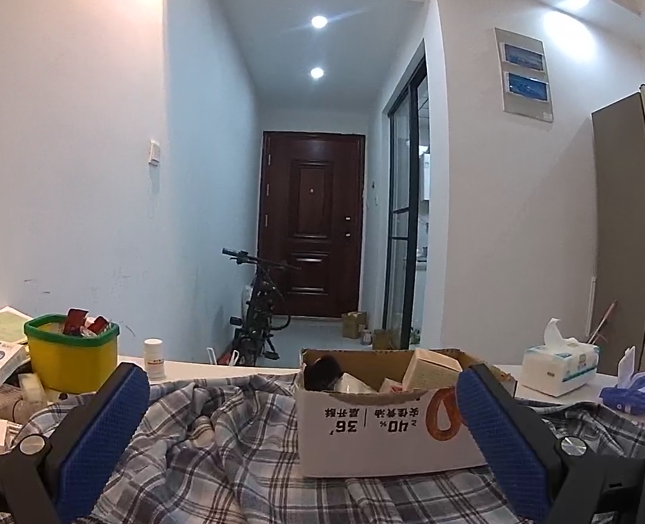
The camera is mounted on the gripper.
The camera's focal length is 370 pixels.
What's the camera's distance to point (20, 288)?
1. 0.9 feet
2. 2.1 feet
2
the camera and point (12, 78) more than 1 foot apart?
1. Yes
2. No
1
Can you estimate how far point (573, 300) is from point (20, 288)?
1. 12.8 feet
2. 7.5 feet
2
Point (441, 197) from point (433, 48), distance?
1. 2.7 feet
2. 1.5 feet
1
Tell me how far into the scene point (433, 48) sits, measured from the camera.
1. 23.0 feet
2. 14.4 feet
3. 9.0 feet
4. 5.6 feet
4
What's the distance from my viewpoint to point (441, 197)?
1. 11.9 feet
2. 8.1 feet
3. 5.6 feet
3
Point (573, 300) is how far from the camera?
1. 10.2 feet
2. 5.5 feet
2
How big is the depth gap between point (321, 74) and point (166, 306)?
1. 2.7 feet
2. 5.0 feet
2
